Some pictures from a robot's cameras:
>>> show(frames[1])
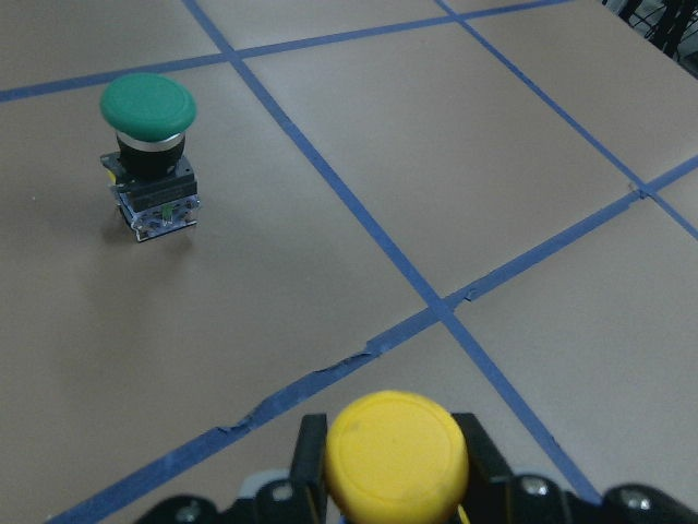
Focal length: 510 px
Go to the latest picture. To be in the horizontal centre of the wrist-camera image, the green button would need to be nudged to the right.
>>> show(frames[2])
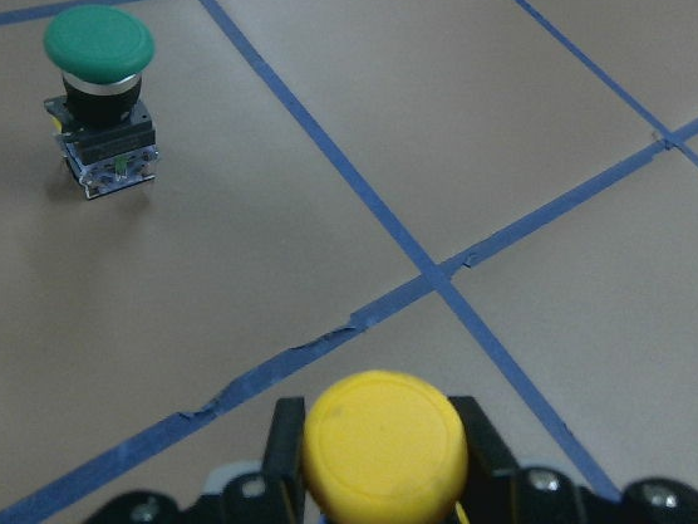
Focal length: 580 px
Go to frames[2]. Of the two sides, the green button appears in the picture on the left.
